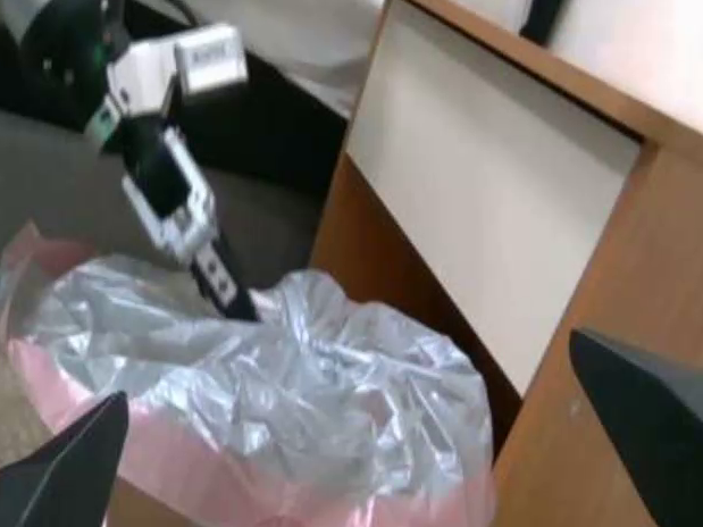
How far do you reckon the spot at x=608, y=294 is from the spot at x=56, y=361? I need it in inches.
approx 12.7 inches
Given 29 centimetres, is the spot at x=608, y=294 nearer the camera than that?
No.
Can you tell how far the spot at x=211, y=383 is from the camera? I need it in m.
I'd say 0.242 metres.
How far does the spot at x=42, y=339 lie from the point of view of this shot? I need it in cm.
Estimated at 23.4 centimetres.
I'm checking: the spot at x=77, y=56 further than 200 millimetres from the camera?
Yes.
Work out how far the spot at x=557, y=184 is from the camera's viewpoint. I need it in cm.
Somewhere near 39.1 centimetres.
